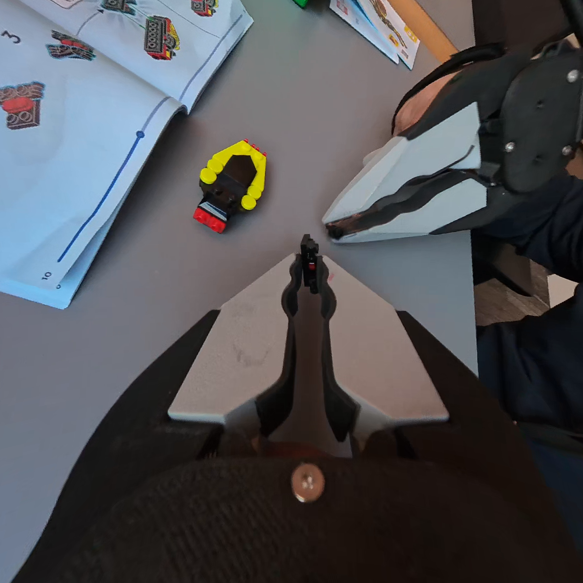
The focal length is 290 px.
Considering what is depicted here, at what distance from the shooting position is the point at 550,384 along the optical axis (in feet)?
0.833

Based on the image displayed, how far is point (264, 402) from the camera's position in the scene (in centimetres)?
7.0

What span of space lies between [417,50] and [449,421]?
1.678 ft

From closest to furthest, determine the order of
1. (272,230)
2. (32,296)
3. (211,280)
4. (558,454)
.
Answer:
(32,296), (211,280), (272,230), (558,454)

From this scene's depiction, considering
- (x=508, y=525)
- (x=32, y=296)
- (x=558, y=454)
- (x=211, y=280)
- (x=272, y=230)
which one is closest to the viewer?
(x=508, y=525)

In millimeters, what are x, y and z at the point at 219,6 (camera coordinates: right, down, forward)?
(-51, -207, 204)

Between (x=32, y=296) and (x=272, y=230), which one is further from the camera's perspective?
(x=272, y=230)

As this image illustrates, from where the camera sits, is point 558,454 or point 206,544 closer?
point 206,544

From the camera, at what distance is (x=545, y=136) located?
15.4 centimetres

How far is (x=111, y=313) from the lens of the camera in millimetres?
125

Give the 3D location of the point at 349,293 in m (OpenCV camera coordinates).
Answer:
(0.022, 0.000, 0.102)

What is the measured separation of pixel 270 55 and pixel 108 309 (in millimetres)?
228

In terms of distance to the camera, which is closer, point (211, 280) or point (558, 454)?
point (211, 280)

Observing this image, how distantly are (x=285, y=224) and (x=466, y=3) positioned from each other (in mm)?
718

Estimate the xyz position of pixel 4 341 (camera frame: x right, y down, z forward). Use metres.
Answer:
(-0.100, 0.017, 0.108)

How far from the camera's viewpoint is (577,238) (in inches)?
12.24

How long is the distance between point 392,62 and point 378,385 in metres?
0.417

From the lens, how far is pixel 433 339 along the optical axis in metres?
0.082

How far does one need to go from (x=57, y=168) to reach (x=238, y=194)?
7.4 centimetres

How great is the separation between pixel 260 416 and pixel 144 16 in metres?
0.234

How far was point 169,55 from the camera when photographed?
0.169 m

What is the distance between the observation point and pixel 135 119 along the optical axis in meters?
0.130

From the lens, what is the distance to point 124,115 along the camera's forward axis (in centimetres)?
12.8
